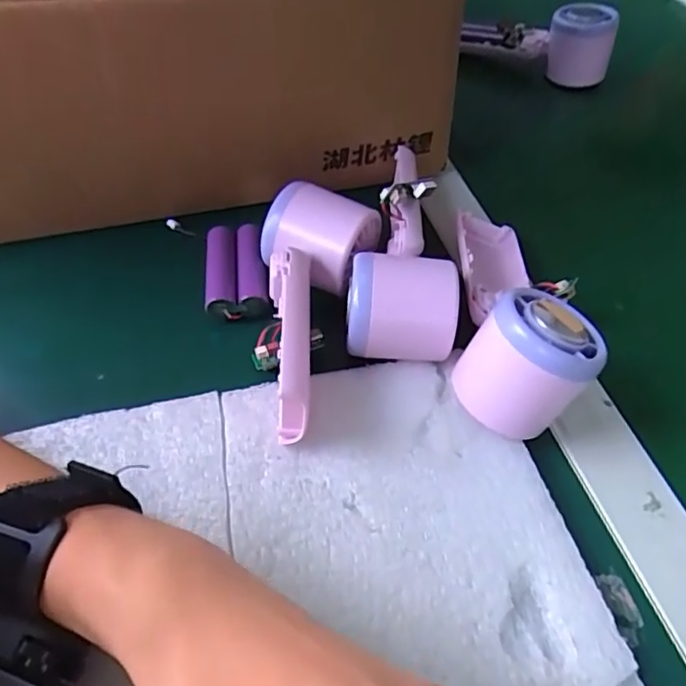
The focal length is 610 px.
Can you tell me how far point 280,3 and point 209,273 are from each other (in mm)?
157

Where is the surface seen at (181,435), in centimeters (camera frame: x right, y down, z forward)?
(-7.8, 4.5, 29.3)

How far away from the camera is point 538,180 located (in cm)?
125.2

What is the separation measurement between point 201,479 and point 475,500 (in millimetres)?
126

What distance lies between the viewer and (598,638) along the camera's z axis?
24.2 centimetres

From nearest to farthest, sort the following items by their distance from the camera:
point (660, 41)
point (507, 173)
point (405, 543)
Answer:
point (405, 543) → point (660, 41) → point (507, 173)

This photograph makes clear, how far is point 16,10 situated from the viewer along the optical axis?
0.897ft

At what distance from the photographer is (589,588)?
0.834ft

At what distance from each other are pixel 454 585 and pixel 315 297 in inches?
7.17

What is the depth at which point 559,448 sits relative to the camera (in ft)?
1.030

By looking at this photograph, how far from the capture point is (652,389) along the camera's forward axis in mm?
569

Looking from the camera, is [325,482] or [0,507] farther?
[325,482]

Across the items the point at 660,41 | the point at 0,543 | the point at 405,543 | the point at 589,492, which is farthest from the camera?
the point at 660,41

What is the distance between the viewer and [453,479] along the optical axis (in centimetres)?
28.2

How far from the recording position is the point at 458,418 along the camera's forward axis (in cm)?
30.5

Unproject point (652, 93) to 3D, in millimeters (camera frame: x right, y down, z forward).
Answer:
(541, -436, 1060)

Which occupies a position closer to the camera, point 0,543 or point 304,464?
point 0,543

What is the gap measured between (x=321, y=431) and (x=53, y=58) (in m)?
0.235

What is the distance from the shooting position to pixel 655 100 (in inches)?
42.09

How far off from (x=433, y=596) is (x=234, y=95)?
303 mm

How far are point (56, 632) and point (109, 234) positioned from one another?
0.268 metres

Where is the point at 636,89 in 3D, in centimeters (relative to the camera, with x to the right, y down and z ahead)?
(51.0, -44.2, 105.6)

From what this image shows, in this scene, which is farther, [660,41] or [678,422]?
[660,41]
